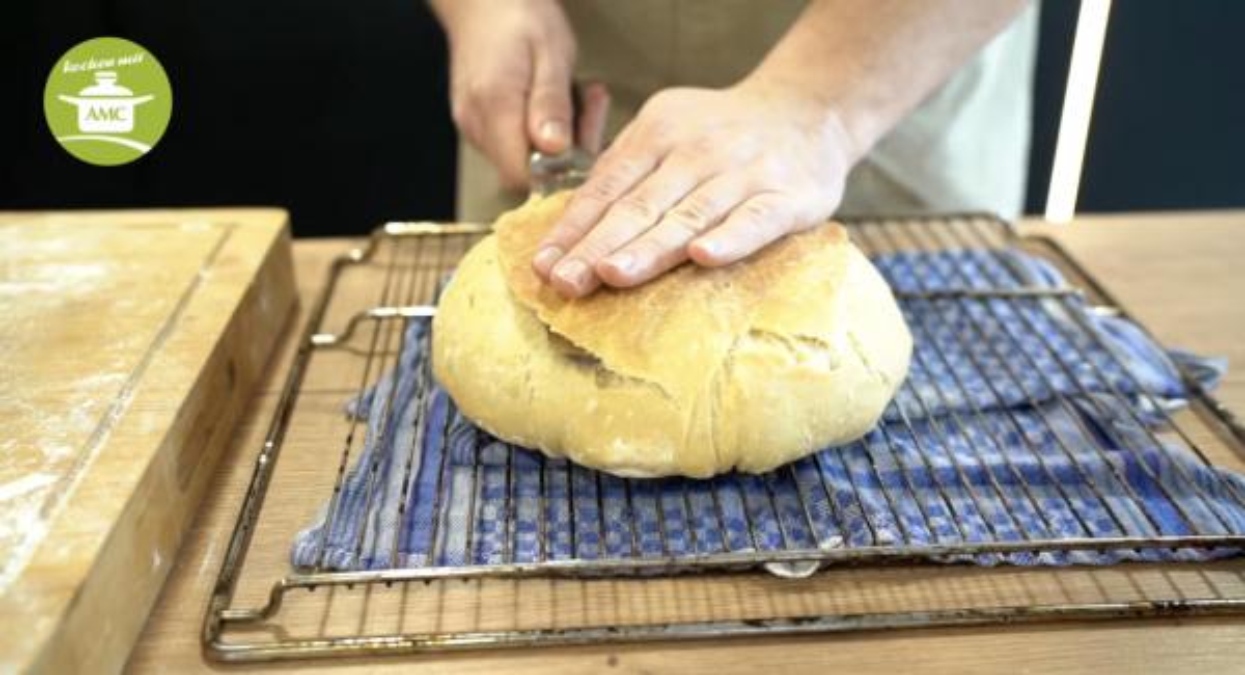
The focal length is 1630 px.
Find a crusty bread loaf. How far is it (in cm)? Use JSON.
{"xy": [671, 356], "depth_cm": 84.6}
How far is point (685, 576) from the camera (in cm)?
82.6
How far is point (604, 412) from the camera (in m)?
0.852
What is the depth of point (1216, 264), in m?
1.138
